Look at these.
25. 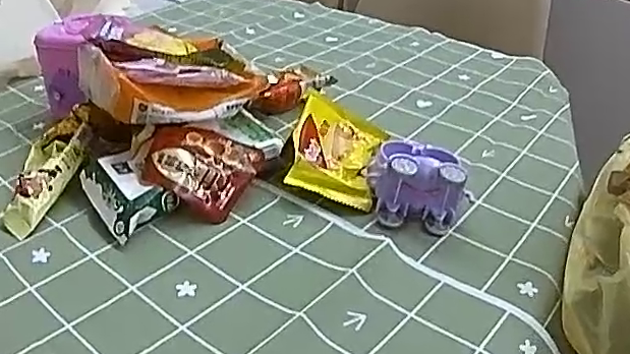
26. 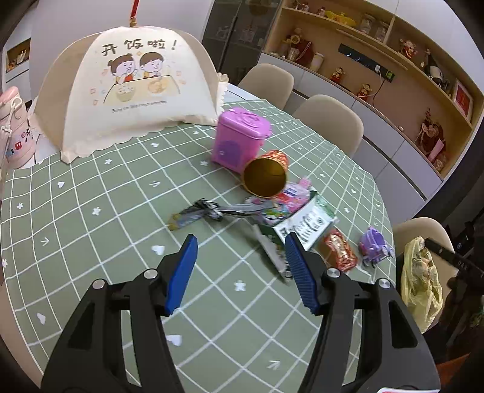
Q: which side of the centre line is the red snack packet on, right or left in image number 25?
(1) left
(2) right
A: (1) left
